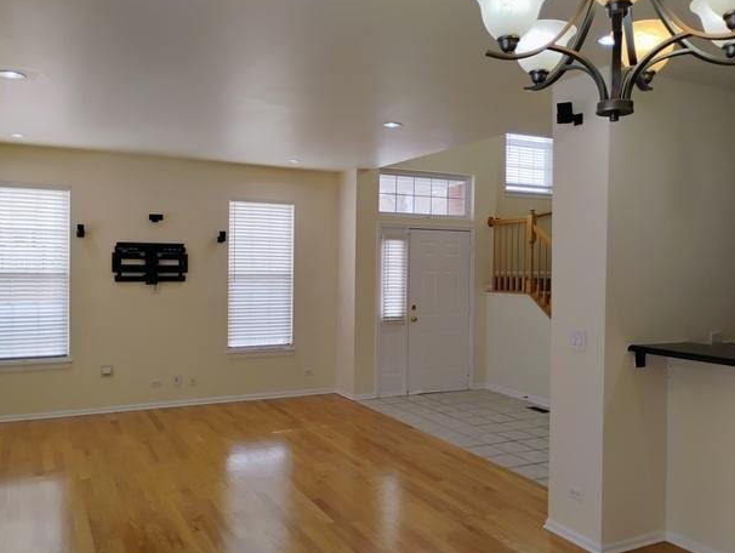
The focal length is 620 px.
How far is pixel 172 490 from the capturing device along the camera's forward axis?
418cm

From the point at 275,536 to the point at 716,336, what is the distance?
279 centimetres

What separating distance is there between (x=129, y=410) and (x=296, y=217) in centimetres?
275

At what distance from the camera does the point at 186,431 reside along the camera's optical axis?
5.67 metres

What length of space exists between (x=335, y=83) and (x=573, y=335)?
6.63 ft

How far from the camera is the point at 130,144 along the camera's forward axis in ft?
19.0

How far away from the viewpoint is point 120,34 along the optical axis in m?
2.98

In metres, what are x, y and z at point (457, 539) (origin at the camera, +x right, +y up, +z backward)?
(0.51, -1.48, -3.52)

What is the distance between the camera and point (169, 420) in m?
6.05

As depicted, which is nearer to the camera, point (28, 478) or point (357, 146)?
point (28, 478)

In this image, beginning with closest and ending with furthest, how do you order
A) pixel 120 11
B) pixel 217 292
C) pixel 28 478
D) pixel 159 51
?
1. pixel 120 11
2. pixel 159 51
3. pixel 28 478
4. pixel 217 292

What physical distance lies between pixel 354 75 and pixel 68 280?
4016 mm

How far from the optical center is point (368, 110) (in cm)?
439

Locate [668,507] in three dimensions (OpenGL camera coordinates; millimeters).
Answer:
(1700, -1304, -3534)

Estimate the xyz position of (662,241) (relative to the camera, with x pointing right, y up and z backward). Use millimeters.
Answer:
(1654, 194, -3511)

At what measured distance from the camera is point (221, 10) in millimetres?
2688

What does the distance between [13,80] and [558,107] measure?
324 centimetres

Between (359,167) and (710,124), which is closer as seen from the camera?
(710,124)

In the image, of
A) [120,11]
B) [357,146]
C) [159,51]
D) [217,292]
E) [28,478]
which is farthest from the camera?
[217,292]

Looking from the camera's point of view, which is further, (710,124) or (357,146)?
(357,146)

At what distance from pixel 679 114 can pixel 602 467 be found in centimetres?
202

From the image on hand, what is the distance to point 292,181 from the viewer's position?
23.4ft

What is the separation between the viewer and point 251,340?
7.01m
